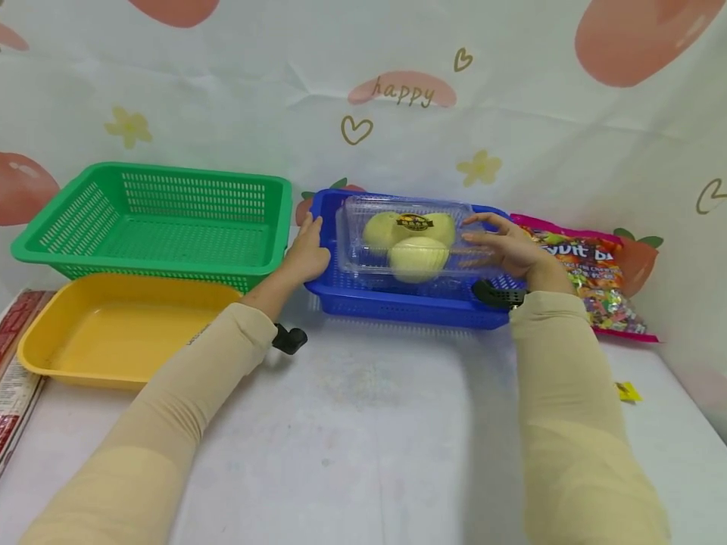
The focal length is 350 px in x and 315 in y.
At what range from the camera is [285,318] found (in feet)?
1.746

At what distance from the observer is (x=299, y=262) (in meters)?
0.429

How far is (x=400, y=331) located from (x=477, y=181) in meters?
0.337

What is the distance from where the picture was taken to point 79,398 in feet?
1.265

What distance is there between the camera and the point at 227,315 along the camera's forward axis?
1.180 ft

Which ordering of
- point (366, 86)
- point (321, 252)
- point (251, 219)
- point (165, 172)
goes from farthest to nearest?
point (251, 219) > point (165, 172) > point (366, 86) > point (321, 252)

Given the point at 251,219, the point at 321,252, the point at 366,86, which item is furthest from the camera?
the point at 251,219

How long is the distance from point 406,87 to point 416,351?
42.8 centimetres

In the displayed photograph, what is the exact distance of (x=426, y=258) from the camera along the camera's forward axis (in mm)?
533

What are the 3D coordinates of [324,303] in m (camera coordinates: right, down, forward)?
(-0.057, 0.051, 0.513)

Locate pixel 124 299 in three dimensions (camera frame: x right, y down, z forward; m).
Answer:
(-0.343, 0.044, 0.472)

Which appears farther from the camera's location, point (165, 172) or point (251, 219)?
point (251, 219)

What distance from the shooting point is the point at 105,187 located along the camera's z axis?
564mm

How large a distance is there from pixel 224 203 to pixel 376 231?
11.99 inches

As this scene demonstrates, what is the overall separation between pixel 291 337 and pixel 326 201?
0.274 meters

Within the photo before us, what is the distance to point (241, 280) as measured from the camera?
0.492 metres

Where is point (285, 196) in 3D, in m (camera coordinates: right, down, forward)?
(-0.130, -0.142, 0.582)

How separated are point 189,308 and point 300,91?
1.275 ft

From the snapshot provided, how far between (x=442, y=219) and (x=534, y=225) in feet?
0.872

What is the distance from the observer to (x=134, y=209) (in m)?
0.611

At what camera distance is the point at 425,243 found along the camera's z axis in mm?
537

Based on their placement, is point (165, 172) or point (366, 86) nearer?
point (366, 86)

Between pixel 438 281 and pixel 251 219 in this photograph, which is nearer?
pixel 438 281
